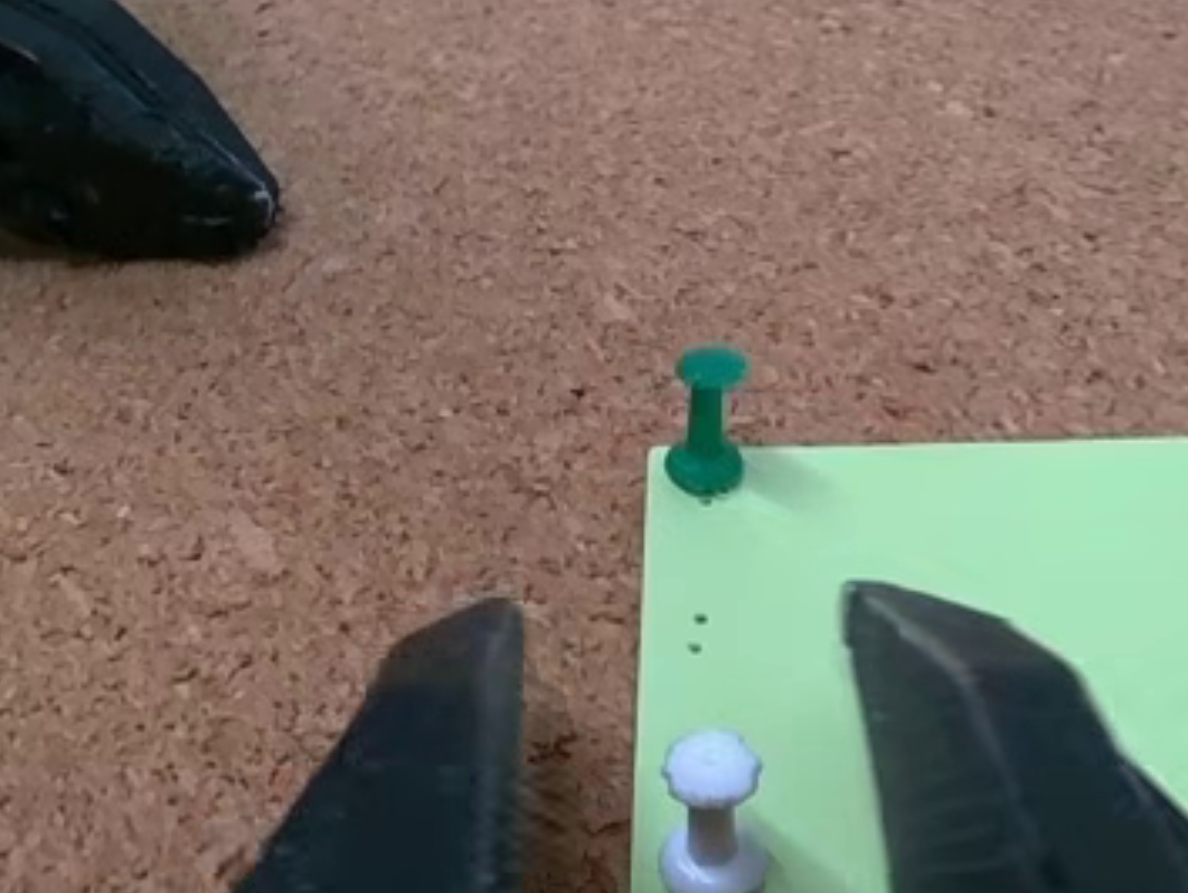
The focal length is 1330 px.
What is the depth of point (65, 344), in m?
0.152
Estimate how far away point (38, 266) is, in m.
0.164
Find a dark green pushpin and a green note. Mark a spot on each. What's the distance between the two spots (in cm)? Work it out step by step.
Dark green pushpin: at (706, 414), depth: about 12.4 cm
Green note: at (1119, 663), depth: about 11.1 cm
Offset in the image plane: about 4.0 cm
Depth offset = 12.4 - 11.1 = 1.3 cm
Distance = sqrt(offset in the image plane^2 + depth offset^2) = sqrt(4.0^2 + 1.3^2) = 4.2 cm
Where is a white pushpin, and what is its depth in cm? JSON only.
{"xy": [716, 817], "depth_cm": 9.2}
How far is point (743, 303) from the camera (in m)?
0.149
